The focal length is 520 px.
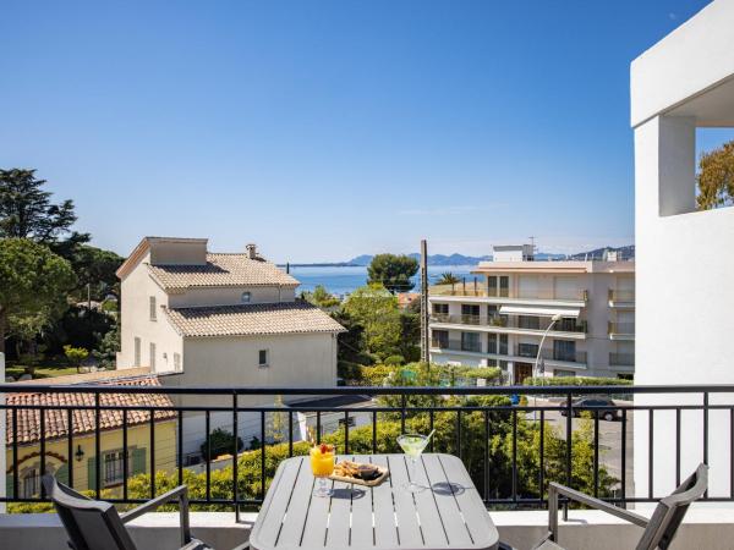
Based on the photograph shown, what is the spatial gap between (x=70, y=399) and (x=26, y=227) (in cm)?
2487

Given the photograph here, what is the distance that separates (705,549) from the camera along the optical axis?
2.96 m

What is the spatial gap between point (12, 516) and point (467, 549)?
2.75 meters

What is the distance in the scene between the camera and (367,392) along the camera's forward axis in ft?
9.45

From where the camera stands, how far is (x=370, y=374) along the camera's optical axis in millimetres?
29891

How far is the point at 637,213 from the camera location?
5.98 meters

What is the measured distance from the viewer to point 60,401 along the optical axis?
14.0 meters

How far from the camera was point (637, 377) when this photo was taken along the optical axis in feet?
19.7

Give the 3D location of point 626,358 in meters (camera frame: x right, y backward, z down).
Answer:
(14.87, -29.69, 4.79)

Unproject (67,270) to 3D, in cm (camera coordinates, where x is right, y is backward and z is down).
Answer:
(-1560, -2708, -22)

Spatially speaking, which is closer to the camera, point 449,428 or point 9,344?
point 449,428

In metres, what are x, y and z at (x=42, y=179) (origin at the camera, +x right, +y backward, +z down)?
(-21.33, -34.09, -6.31)

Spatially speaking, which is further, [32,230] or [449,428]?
[32,230]

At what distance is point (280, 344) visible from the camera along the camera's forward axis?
24.5 m

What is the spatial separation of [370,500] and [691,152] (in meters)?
5.61

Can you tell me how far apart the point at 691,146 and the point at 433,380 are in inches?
567

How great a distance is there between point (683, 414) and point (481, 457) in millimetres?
7913

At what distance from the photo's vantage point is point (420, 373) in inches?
744

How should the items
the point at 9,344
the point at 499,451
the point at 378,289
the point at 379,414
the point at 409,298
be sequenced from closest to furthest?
the point at 499,451 < the point at 379,414 < the point at 9,344 < the point at 378,289 < the point at 409,298

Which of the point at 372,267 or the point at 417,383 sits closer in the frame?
the point at 417,383

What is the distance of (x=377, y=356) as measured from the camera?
113 feet

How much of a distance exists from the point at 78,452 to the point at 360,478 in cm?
1395

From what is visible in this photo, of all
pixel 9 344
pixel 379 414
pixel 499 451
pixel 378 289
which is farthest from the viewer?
pixel 378 289
